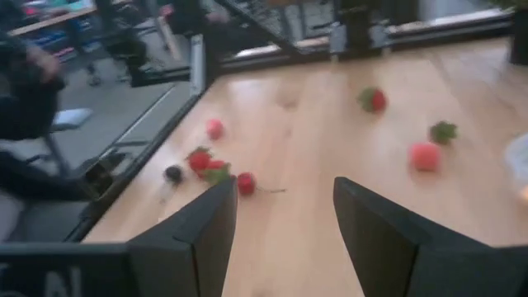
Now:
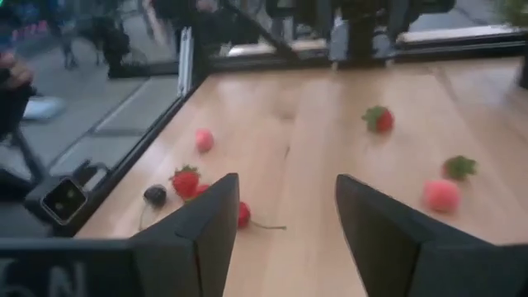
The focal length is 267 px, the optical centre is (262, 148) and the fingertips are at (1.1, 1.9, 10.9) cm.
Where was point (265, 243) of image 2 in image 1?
[268, 206]
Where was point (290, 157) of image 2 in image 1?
[292, 139]
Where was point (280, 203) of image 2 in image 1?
[282, 173]
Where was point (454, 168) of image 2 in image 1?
[437, 132]
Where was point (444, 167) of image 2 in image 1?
[429, 133]
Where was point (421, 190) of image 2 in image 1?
[407, 154]
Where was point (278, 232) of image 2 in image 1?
[280, 195]
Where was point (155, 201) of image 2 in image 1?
[174, 179]
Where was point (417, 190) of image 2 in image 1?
[405, 156]
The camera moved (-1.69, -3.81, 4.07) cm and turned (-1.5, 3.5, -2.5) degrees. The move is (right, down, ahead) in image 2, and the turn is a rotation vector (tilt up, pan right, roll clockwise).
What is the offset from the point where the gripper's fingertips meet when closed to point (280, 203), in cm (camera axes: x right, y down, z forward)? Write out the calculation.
Same point in image 1: (282, 173)
Lens distortion: small
Corrected for the turn = (282, 173) rotated by (1.5, -3.5, 2.5) degrees = (265, 166)
Parallax in y = 166 - 203 = -37 px
Pixels from centre = 166 - 148 = 18 px
Depth = (focal length * move down - pixels from centre * move ahead) / parallax = (267 * (-3.81) - 18 * 4.07) / (-37) = (-1017.27 - 73.26) / (-37) = -1090.53 / (-37) = 29.5 cm
Right of the camera = (x - centre x) * depth / focal length = (280 - 262) * 29.5 / 267 = 2.0 cm
Down from the camera = (y - centre y) * depth / focal length = (203 - 148) * 29.5 / 267 = 6.1 cm
Offset = (right, down, depth) - fingertips = (2.0, 6.1, 29.5) - (1.1, 1.9, 10.9) = (0.9, 4.2, 18.6) cm
If I closed now, would that point be between the fingertips? no
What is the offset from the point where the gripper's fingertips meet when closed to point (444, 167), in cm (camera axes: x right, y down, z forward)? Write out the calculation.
Same point in image 1: (429, 133)
Lens distortion: small
Corrected for the turn = (429, 133) rotated by (1.5, -3.5, 2.5) degrees = (408, 133)
Parallax in x = 408 - 444 = -36 px
Pixels from centre = 408 - 262 = 146 px
Depth = (focal length * move right - pixels from centre * move ahead) / parallax = (267 * (-1.69) - 146 * 4.07) / (-36) = (-451.23 - 594.22) / (-36) = -1045.45 / (-36) = 29.0 cm
Right of the camera ≈ 20.0 cm
Down from the camera ≈ 2.0 cm
Offset = (right, down, depth) - fingertips = (20.0, 2.0, 29.0) - (1.1, 1.9, 10.9) = (18.9, 0.1, 18.1) cm
If I closed now, would that point be between the fingertips? no
